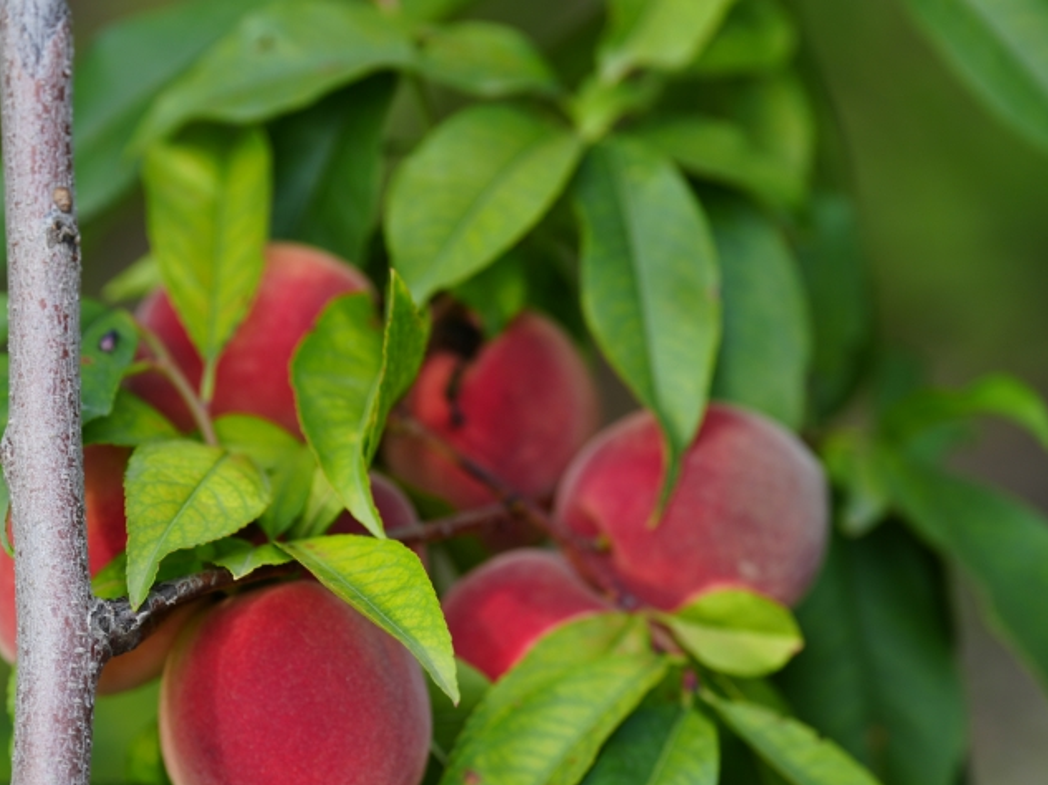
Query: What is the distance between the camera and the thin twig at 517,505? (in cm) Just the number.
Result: 53.0
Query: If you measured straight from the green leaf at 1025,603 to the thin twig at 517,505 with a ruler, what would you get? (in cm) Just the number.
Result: 17.1
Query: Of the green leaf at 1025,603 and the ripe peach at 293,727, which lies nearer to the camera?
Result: ripe peach
